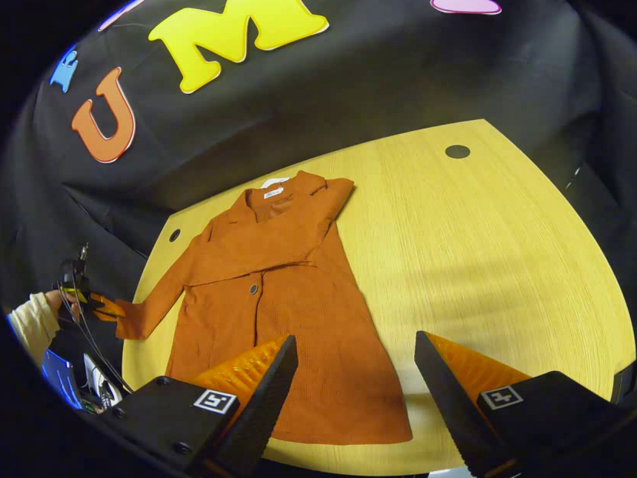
Can you estimate how far the point at 321,59 is from the point at 402,156, in cm? Digits only. Answer: 30.6
Let me know the depth of the point at 245,318. Report lengths in cm. Digits only. Answer: 38.3
For this image, determine the depth of the point at 402,156. Report lengths in cm. Digits only. Answer: 50.7
Does the point at 171,206 lie beyond 200 cm of the camera? Reply YES or NO. Answer: NO
Based on this photo, what's the distance between the point at 401,390 and the point at 274,76, in cm? Digits only. Answer: 64.0
How far from the camera would you say the point at 321,59 is, in cm? Digits only. Answer: 37.6
